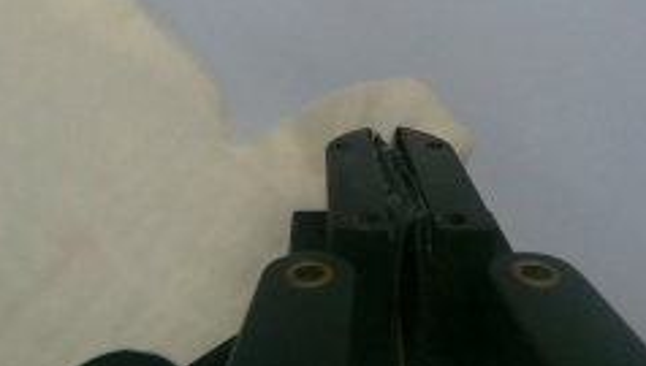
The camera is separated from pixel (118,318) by 13.5 cm.
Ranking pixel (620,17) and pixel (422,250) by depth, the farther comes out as pixel (620,17).
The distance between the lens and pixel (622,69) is 16.1 cm.
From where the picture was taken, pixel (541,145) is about 15.3 cm away.
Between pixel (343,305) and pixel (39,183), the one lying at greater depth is pixel (39,183).
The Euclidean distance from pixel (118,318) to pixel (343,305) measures 8.5 cm.
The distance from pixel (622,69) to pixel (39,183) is 16.4 cm.
